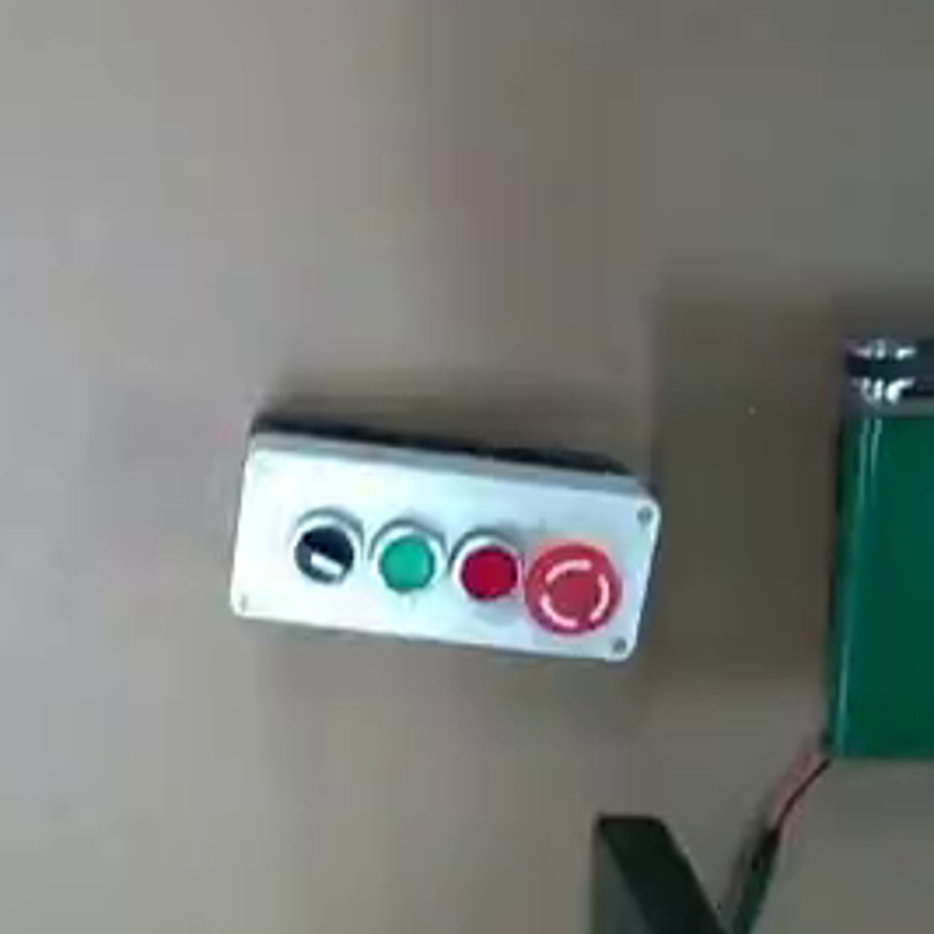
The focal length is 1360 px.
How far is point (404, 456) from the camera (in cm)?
56.9
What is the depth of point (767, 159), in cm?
59.1
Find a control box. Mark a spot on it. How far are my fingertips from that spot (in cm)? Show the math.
Where the fingertips would meet: at (203, 837), depth: about 15.6 cm
Control box: at (397, 536), depth: about 54.7 cm
Forward = object depth - fingertip depth = 54.7 - 15.6 = 39.1 cm
Right of the fingertips: about 5.7 cm
Down from the fingertips: about 0.6 cm
Total distance = sqrt(forward^2 + right^2 + down^2) = sqrt(39.1^2 + 5.7^2 + 0.6^2) = 39.5 cm
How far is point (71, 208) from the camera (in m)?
0.593
